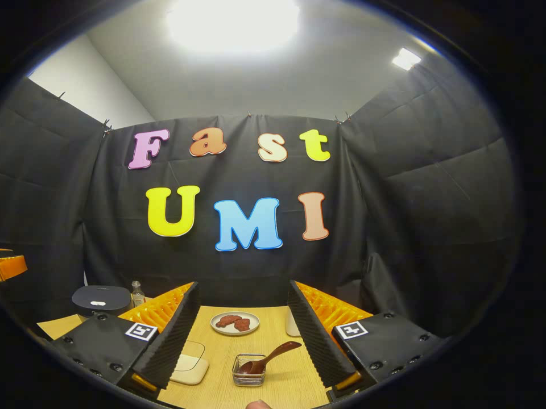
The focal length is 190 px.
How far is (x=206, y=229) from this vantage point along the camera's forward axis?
0.945 m

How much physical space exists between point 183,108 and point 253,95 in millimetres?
1288

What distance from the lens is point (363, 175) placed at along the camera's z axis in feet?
3.472

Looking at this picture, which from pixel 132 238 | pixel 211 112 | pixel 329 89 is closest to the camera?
pixel 132 238

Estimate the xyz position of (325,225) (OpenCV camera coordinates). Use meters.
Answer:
(0.325, 0.141, 1.082)

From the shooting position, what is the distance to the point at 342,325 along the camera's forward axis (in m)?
0.069

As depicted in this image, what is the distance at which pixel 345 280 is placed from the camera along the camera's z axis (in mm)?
987

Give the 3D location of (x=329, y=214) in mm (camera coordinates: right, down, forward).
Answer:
(352, 68, 1103)

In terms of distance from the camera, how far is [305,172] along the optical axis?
115.1 cm

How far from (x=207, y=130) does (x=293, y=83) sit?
195.3cm

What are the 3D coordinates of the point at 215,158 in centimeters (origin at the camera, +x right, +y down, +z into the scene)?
(-34.6, -32.6, 106.4)

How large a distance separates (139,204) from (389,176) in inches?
56.55

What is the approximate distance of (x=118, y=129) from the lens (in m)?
0.966

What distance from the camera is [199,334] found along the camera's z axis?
0.482 meters

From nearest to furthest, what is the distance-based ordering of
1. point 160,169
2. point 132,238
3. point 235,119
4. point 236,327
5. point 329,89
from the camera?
point 236,327 < point 132,238 < point 160,169 < point 235,119 < point 329,89

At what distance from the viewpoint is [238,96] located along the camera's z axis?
7.915 feet

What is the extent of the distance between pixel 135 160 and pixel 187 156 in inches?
15.60

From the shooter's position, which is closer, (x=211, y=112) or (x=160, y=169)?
(x=160, y=169)

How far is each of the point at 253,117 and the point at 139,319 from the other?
1.420 m

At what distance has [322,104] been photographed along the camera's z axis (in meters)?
2.575

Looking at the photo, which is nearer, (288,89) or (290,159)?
(290,159)

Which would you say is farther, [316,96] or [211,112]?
[211,112]

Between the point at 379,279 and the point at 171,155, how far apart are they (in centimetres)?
152.4
